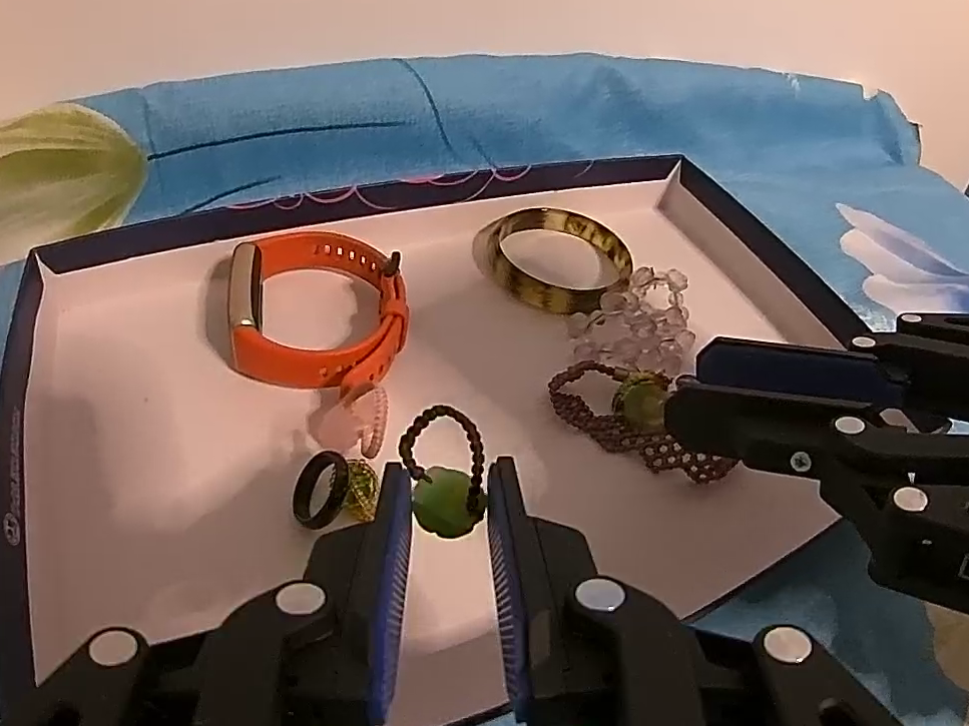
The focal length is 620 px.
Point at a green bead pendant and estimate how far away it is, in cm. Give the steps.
Location: (441, 515)
Endpoints: (433, 468), (453, 537)
Apparent size = √((453 − 433)² + (537 − 468)²) = 72 px
Actual size ≈ 1.5 cm
Depth = focal length × actual size / apparent size = 620 × 1.5 / 72 = 12.9 cm
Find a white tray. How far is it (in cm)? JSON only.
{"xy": [146, 470], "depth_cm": 16.6}
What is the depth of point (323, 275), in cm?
23.3
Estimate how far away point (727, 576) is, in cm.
15.9
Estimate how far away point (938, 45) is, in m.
0.460
